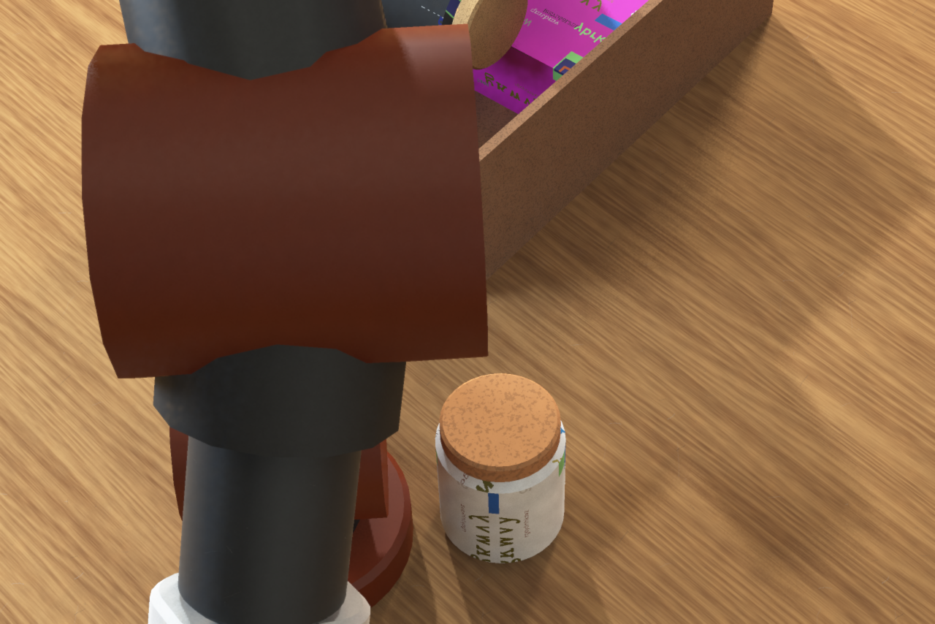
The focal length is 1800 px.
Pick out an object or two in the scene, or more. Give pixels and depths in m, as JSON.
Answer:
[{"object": "jar", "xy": [501, 468], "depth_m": 1.033}]

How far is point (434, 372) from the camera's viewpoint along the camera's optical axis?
1.208m

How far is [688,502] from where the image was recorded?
1.134 meters

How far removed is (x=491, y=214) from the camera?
3.991ft

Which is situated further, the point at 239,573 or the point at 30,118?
the point at 30,118

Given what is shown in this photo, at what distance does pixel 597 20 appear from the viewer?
4.349 feet

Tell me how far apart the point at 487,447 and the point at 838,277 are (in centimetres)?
34.0

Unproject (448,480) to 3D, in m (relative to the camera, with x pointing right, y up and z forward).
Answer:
(-0.011, -0.100, 1.062)

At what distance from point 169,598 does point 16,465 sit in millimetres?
594

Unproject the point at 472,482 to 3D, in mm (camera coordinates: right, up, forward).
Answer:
(3, -99, 1048)

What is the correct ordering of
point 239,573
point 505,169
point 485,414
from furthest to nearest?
1. point 505,169
2. point 485,414
3. point 239,573

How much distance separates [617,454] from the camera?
1160mm

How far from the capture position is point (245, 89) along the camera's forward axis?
530 millimetres

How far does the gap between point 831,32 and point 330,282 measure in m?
0.971

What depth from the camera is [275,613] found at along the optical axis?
0.586m

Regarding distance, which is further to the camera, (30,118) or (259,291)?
(30,118)

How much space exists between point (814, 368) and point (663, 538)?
17.2 cm

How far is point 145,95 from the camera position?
52.9 centimetres
